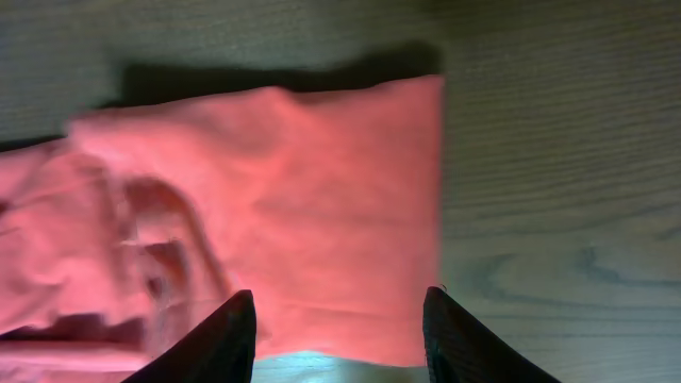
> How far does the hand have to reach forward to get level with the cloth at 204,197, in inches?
4.5 inches
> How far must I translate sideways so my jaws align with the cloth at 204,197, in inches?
left 3.2 inches
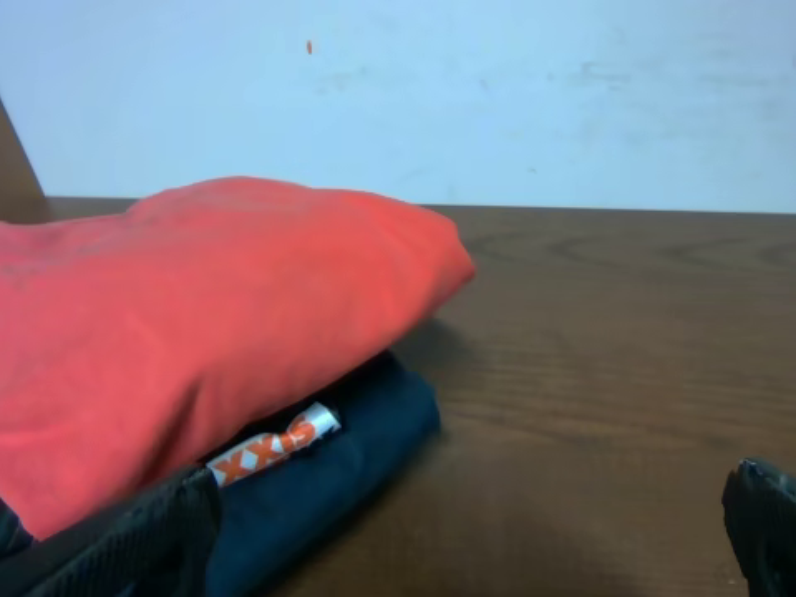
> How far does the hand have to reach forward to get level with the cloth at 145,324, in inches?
3.8 inches
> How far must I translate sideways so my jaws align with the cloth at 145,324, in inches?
left 4.6 inches
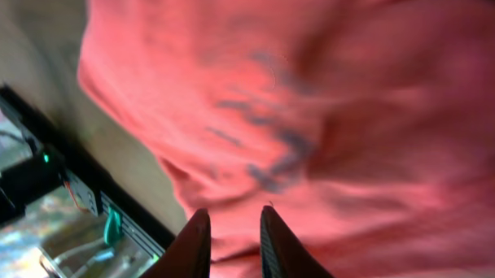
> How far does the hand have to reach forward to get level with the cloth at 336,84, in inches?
2.1 inches
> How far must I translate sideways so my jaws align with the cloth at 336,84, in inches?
right 1.9 inches
